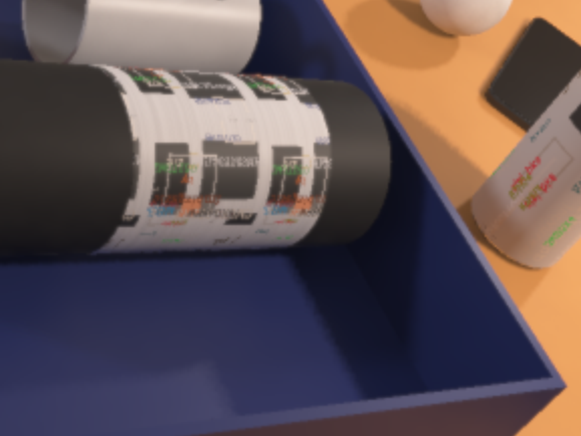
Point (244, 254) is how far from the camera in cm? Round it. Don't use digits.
Seventy-two centimetres.

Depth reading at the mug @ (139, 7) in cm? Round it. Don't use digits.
Seventy-one centimetres.

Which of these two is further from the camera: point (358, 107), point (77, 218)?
Point (358, 107).

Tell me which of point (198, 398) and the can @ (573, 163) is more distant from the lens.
The can @ (573, 163).

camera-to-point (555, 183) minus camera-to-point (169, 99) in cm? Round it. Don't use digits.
Eighteen centimetres.

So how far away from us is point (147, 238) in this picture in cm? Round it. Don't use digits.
Sixty-three centimetres.

